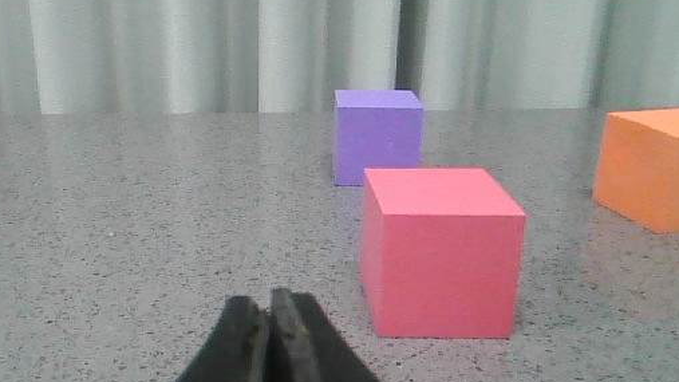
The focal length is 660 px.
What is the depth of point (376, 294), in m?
0.301
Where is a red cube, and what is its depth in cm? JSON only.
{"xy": [443, 231], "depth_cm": 27.8}
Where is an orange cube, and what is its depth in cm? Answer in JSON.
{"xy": [646, 168], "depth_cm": 40.9}
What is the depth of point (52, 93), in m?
0.691
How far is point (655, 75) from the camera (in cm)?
73.0
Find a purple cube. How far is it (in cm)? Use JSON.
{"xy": [378, 123], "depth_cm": 46.8}
